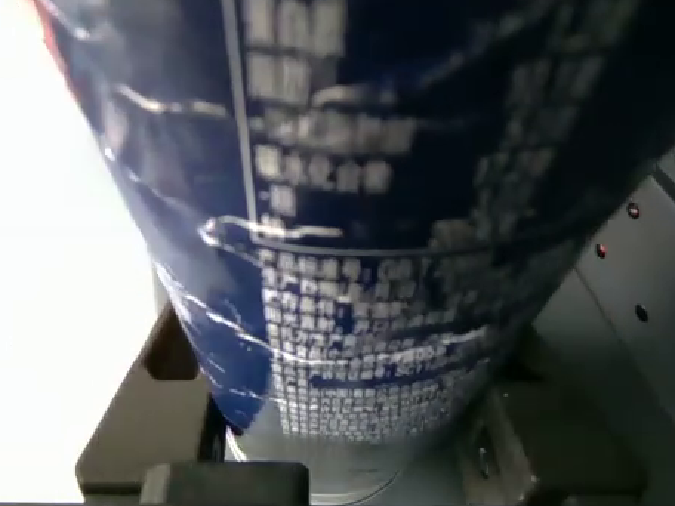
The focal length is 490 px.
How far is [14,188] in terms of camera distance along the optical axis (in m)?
0.249

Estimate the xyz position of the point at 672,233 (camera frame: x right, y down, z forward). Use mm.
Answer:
(91, -6, 141)

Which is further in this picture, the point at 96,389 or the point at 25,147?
the point at 25,147

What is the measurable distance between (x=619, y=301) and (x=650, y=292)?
0.015 metres

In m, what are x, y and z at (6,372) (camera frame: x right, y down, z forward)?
(-0.141, 0.051, 0.197)

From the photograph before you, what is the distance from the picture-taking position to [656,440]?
0.166 meters

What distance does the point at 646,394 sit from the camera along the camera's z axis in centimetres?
16.8

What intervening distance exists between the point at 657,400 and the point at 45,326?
9.33 inches

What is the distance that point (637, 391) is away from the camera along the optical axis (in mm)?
171

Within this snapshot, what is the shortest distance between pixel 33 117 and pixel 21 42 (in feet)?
0.270

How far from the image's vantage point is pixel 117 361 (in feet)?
0.651

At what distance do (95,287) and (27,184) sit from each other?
0.278 feet

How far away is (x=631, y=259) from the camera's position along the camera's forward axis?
15.9 centimetres

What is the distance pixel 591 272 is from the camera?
0.179 meters

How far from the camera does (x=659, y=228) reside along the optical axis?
0.475ft

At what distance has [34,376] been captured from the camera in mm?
196

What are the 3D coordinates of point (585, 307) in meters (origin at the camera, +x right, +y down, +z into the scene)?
(0.090, 0.020, 0.187)

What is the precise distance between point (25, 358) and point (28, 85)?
7.42 inches

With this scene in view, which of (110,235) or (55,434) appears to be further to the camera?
(110,235)

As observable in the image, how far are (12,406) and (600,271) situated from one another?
230 mm
